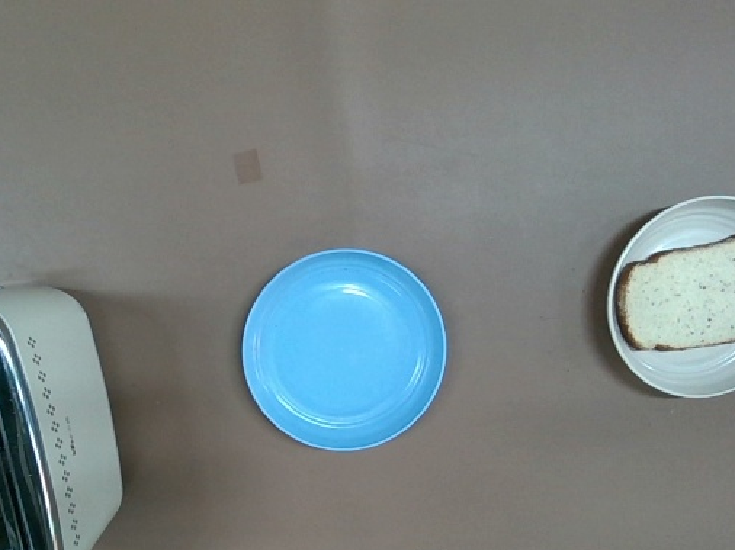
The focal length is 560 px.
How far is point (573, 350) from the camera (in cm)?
57.5
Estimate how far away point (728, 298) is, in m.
0.550
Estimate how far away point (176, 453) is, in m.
0.581
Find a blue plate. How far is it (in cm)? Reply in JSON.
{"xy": [344, 337], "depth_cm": 56.0}
